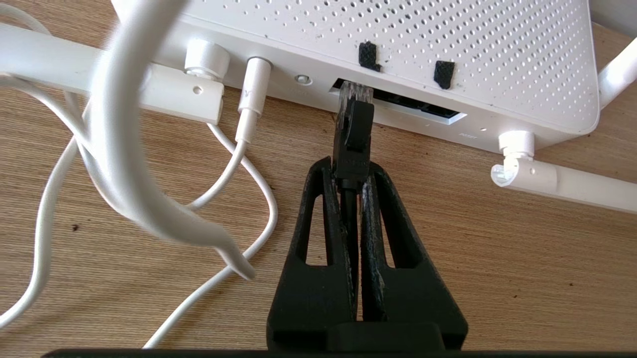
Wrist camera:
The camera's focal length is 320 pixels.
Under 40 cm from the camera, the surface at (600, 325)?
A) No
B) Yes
B)
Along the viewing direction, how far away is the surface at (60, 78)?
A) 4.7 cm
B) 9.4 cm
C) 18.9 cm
B)
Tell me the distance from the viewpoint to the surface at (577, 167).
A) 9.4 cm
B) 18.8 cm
B)
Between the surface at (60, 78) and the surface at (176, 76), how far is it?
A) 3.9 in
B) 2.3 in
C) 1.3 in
C)
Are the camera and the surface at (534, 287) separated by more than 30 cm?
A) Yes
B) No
B)
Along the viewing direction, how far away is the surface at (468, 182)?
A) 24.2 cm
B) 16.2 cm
B)
